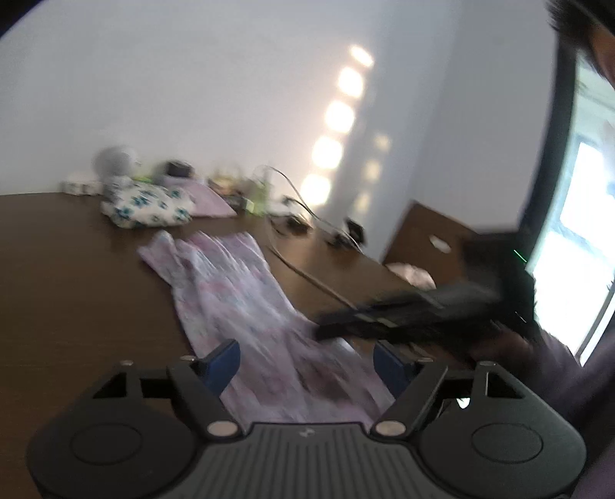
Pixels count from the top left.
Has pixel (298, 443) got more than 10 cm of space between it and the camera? No
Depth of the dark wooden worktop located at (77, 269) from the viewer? 29.3 cm
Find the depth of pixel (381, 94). 98.2 cm
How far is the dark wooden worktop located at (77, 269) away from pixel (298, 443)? 39.0 cm
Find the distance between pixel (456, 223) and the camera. 96.4 cm
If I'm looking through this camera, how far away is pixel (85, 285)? 27.5 cm
